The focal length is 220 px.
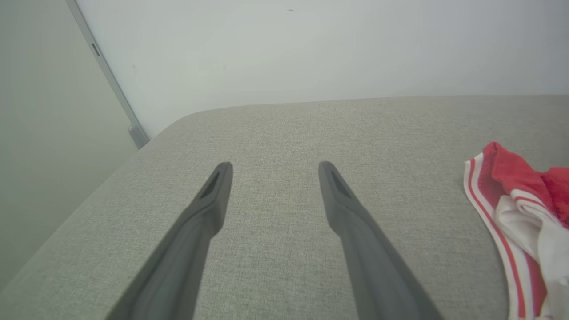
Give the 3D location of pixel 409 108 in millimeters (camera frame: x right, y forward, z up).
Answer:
(216, 367, 77)

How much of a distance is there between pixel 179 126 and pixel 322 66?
396 millimetres

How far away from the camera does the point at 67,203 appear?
0.59m

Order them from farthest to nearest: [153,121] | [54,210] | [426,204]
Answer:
[153,121] > [54,210] > [426,204]

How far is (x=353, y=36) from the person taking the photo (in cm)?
53.3

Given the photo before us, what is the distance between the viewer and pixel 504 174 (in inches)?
6.75

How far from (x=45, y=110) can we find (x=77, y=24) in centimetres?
27.2

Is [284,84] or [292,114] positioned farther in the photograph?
[284,84]

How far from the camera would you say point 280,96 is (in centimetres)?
66.0

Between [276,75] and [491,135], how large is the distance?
1.645 ft

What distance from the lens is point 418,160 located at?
24.9 centimetres

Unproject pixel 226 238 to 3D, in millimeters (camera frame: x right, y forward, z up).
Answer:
(-55, 206, -82)

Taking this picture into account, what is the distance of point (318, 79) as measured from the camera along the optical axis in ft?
2.00

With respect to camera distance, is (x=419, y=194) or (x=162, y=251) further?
(x=419, y=194)

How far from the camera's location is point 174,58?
64.7 cm

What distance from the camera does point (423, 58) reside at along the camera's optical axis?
0.53 m

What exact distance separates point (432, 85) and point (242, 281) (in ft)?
2.13

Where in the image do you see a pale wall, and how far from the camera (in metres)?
(311, 44), 0.561 metres
